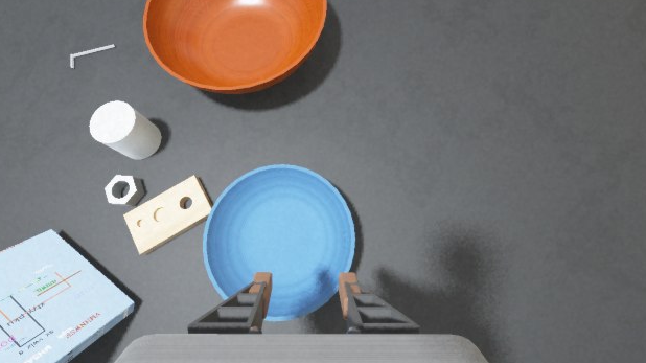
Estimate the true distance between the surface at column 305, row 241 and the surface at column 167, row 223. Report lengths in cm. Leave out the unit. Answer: 12.2
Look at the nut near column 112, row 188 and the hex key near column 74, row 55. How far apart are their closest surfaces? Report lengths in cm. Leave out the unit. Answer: 14.6
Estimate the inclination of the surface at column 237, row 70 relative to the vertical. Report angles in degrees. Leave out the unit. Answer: 86
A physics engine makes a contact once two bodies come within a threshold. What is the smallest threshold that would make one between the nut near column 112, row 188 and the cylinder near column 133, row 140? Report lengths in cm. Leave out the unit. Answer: 2.0
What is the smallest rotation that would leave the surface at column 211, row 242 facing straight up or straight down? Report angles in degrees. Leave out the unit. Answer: 64
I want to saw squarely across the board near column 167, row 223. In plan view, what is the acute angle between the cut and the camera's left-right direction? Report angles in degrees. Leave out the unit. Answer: 63
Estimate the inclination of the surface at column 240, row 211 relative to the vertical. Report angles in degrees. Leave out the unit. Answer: 54
